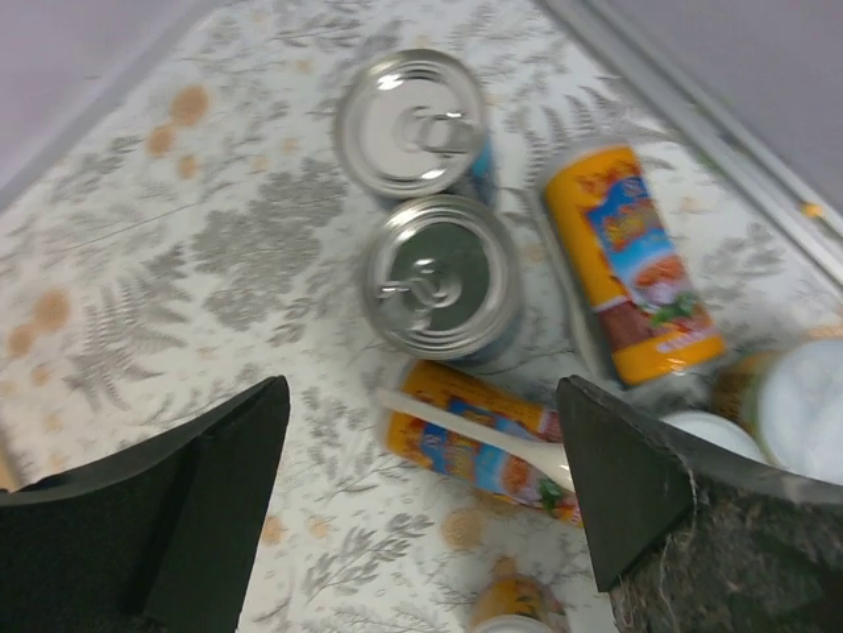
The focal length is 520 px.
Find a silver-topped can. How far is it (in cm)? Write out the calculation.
Pixel: (440, 271)
Opposite edges: (434, 359), (449, 195)
Apparent span = sqrt((449 - 434)**2 + (359 - 195)**2) = 165 px
True span ~ 8.5 cm
Distance from the camera = focal length * true span / apparent span = 520 * 8.5 / 165 = 26.8 cm
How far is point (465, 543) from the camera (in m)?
0.352
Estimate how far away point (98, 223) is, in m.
0.448
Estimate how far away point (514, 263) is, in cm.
25.8
